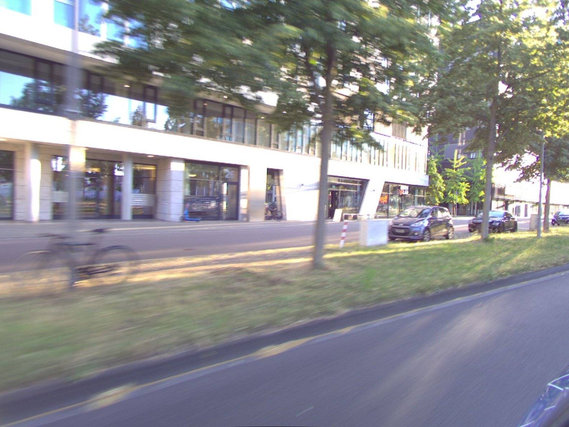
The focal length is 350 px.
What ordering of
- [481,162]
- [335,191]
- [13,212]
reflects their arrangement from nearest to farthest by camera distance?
1. [13,212]
2. [335,191]
3. [481,162]

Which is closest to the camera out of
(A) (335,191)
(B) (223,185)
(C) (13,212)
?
(C) (13,212)

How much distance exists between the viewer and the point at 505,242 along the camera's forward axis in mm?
13731

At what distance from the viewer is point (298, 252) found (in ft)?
34.2

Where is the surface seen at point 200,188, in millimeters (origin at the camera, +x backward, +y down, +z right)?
(-26352, -1799, -6313)

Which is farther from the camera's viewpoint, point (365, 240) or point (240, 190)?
point (240, 190)

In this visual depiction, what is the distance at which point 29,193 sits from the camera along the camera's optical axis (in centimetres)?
1527

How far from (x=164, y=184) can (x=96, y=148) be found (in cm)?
409

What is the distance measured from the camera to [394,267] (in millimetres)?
7684

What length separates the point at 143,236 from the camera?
1285 cm

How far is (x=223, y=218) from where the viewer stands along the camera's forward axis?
21.6 meters

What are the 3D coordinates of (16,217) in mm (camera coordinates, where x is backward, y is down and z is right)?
(-16137, 195, -12465)

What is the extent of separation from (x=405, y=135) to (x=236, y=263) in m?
31.4

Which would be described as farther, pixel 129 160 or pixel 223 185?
pixel 223 185

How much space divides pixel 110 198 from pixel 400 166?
26.4 meters

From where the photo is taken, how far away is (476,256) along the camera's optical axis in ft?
30.7

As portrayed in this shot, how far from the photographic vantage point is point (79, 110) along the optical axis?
16.7ft

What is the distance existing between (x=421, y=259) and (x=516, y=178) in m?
13.2

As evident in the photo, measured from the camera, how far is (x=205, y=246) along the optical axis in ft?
36.4

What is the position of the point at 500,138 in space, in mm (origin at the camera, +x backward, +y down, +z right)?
(-16634, -3333, 10059)

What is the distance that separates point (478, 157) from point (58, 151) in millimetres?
51807

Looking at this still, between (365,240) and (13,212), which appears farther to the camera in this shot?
(13,212)

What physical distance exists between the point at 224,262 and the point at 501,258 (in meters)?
6.90
